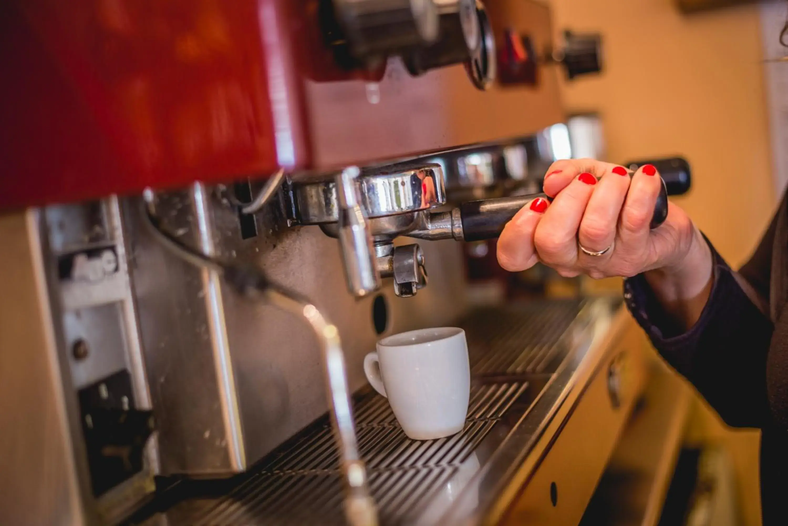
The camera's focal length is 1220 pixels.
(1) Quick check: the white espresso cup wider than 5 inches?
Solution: no
